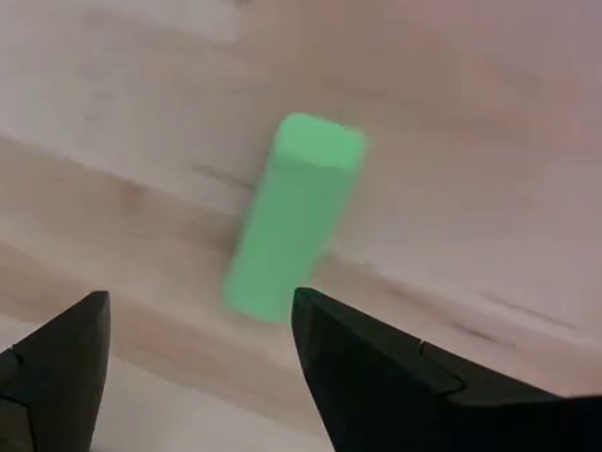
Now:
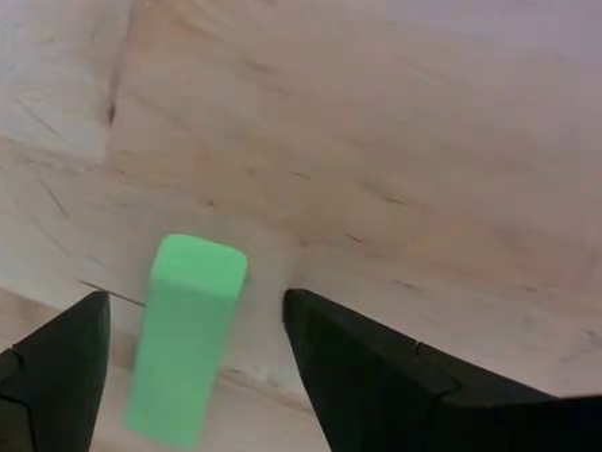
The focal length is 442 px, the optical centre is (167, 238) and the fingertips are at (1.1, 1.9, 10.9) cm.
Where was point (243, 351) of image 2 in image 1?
[350, 233]
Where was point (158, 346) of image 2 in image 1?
[263, 230]
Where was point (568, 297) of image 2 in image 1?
out of view
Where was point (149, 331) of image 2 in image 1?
[255, 216]
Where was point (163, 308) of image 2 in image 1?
[274, 193]
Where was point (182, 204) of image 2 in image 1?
[306, 84]
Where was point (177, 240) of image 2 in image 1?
[295, 122]
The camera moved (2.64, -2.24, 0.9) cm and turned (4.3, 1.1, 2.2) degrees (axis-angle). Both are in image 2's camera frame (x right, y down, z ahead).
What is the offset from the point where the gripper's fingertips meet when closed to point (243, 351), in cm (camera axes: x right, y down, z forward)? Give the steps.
Same point in image 1: (350, 233)
Lens distortion: small
With the camera's turn undone = (350, 233) rotated by (-4.3, -1.1, -2.2) degrees = (341, 259)
Disparity in x = 341 − 243 = 98 px
Pixels from centre = 341 − 167 = 174 px
Depth = (focal length × move right − pixels from centre × move ahead) / disparity = (442 × 2.64 − 174 × 0.9) / 98 = (1166.88 − 156.6) / 98 = 1010.28 / 98 = 10.3 cm
Right of the camera = (x − centre x) × depth / focal length = (243 − 167) × 10.3 / 442 = 1.8 cm
Down from the camera = (y − centre y) × depth / focal length = (351 − 238) × 10.3 / 442 = 2.6 cm
From the fingertips = (right, down, depth) − fingertips = (1.8, 2.6, 10.3) − (1.1, 1.9, 10.9) = (0.7, 0.7, -0.6) cm
If I closed now, would that point be between the fingertips? yes
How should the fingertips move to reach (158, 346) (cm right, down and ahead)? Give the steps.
Same point in image 1: (263, 230)
Lens distortion: small
With the camera's turn undone = (263, 230) rotated by (-4.3, -1.1, -2.2) degrees = (255, 260)
Disparity in x = 255 − 158 = 97 px
Pixels from centre = 255 − 167 = 88 px
Depth = (focal length × move right − pixels from centre × move ahead) / disparity = (442 × 2.64 − 88 × 0.9) / 97 = (1166.88 − 79.2) / 97 = 1087.68 / 97 = 11.2 cm
Right of the camera = (x − centre x) × depth / focal length = (158 − 167) × 11.2 / 442 = -0.2 cm
Down from the camera = (y − centre y) × depth / focal length = (346 − 238) × 11.2 / 442 = 2.7 cm
From the fingertips = (right, down, depth) − fingertips = (-0.2, 2.7, 11.2) − (1.1, 1.9, 10.9) = (-1.3, 0.8, 0.3) cm
If I closed now, would that point be between the fingertips? yes
